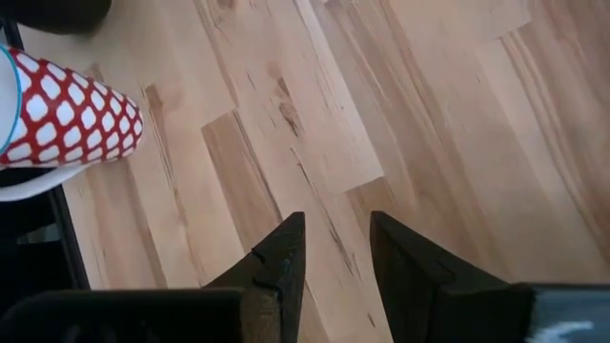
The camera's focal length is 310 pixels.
Question: Is the red-and-white patterned mug seen at (71,122) lost if only the right half of the frame is kept?
Answer: Yes

Question: Would the red-and-white patterned mug seen at (71,122) appear on the left or right if this photo were shown unmirrored?
Answer: Left

Question: Hand placement for shoving the handle seen at (17,191) away from the gripper: left or right side of it, from the camera's view?
Answer: Right

Question: If the items were numbered upward starting from the bottom of the picture, which of the handle seen at (17,191) or the red-and-white patterned mug seen at (71,122) gets the smaller number?
Answer: The handle

